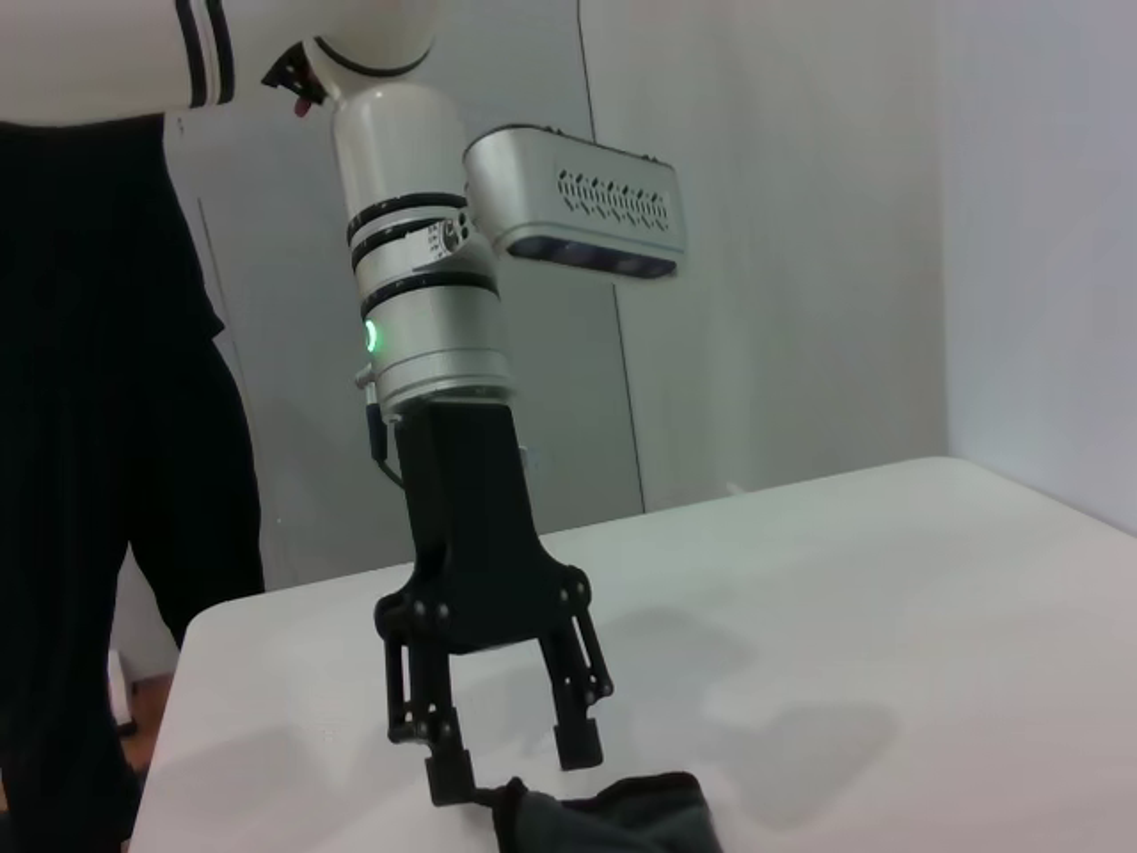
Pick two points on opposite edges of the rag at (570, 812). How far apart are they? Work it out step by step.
Real size ≈ 8.8 cm
Edge pixels: (494, 812), (709, 812)
Apparent size = 709 - 494 = 215 px
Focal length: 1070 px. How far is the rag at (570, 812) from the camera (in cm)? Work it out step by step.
Depth = focal length * real size / apparent size = 1070 * 8.8 / 215 = 43.8 cm
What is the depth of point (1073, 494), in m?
0.723
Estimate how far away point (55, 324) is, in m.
1.179
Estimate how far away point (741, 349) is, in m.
1.598
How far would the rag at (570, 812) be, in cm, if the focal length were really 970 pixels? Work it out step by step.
Depth = focal length * real size / apparent size = 970 * 8.8 / 215 = 39.7 cm
